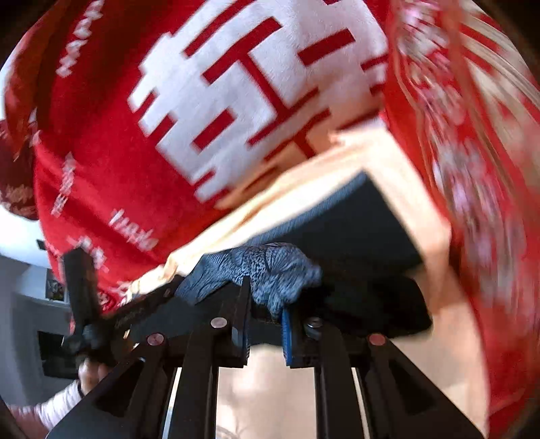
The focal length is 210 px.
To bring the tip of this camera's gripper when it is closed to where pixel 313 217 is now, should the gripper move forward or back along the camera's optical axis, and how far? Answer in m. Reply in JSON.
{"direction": "forward", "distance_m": 0.138}

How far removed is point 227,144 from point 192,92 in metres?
0.082

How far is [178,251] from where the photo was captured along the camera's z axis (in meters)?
0.451

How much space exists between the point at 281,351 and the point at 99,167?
1.349 ft

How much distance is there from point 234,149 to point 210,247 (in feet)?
0.687

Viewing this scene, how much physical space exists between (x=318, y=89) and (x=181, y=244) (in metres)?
0.384

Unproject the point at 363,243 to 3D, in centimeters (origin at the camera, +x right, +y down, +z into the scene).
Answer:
(10.8, 1.7, 21.4)

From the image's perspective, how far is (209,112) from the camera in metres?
0.209

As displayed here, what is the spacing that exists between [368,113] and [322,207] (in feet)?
0.483

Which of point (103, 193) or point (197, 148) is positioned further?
point (103, 193)

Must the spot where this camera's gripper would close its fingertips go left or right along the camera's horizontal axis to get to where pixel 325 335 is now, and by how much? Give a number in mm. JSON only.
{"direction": "right", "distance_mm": 21}

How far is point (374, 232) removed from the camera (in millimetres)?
208

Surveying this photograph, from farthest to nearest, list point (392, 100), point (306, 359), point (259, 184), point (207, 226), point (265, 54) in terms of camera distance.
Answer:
point (207, 226) → point (259, 184) → point (392, 100) → point (265, 54) → point (306, 359)

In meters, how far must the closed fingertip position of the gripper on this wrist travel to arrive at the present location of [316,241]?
0.142

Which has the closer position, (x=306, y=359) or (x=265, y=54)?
(x=306, y=359)

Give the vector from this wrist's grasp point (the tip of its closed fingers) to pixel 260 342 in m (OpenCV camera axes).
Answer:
(-0.009, 0.118, 0.122)

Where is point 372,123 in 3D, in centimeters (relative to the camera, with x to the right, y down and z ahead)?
(14.6, -14.4, 23.2)

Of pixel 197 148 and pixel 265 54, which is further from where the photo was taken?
pixel 197 148

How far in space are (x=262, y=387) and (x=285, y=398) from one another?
39 mm

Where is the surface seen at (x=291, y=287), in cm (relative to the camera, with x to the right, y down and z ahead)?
(1.3, 2.9, 9.9)

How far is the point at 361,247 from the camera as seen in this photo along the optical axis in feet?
0.702

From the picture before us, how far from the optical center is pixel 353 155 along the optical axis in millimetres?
240

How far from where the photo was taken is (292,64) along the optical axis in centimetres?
16.6

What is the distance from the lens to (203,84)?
18.5 centimetres

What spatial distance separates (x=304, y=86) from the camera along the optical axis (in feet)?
0.623

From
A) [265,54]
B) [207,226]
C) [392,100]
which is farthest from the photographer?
[207,226]

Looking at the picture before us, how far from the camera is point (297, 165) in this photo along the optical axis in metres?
0.292
